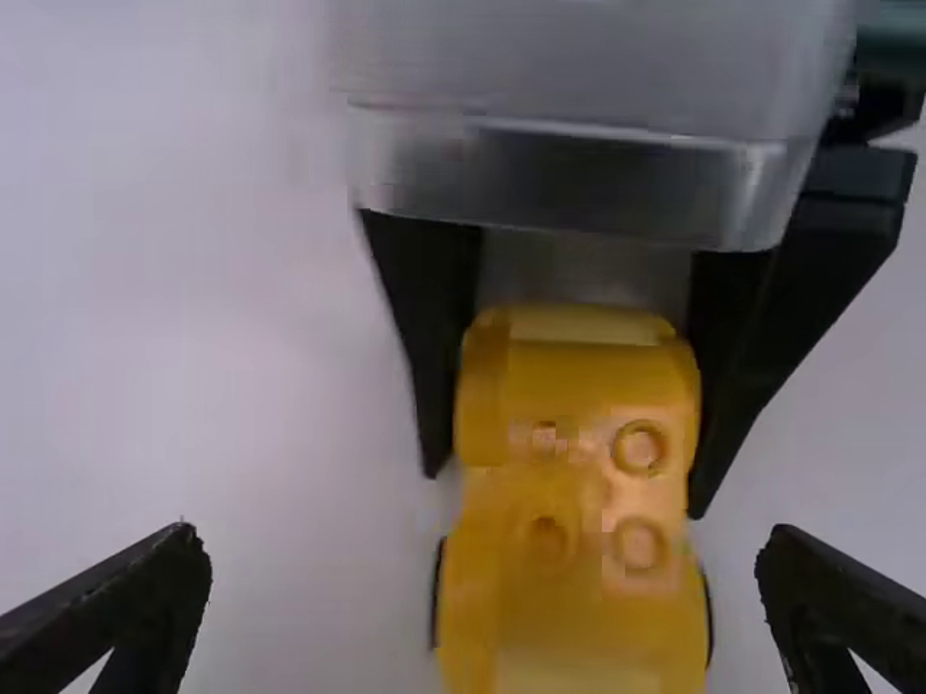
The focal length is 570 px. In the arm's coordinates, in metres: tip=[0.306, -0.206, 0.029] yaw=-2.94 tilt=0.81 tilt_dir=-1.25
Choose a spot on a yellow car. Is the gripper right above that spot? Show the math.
Yellow car: pixel (579, 506)
Going straight down, the gripper lands at: (494, 556)
Offset right in the picture ≈ 0.018 m
Offset up in the picture ≈ 0.011 m
Picture right, in the arm's axes = (cos(yaw), sin(yaw)) = (cos(-2.94), sin(-2.94)) = (-0.980, -0.200)
Picture up, in the arm's axes = (-sin(yaw), cos(yaw)) = (0.200, -0.980)
Move = offset right × picture right + offset up × picture up = 0.018 × (-0.980, -0.200) + 0.011 × (0.200, -0.980) = (-0.015, -0.014) m
Goal = tip + move = (0.306, -0.206) + (-0.015, -0.014) = (0.291, -0.220) m
Length of the move = √((-0.015)² + (-0.014)²) = 0.021 m
Lined up (within 0.02 m)? 0.021 ≥ 0.02, so no
